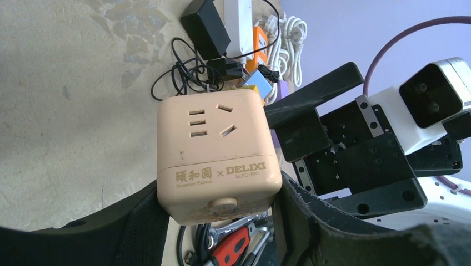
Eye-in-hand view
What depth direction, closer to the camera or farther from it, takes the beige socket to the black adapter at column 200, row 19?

farther

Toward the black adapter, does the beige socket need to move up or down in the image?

up

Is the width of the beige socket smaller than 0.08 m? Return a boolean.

true

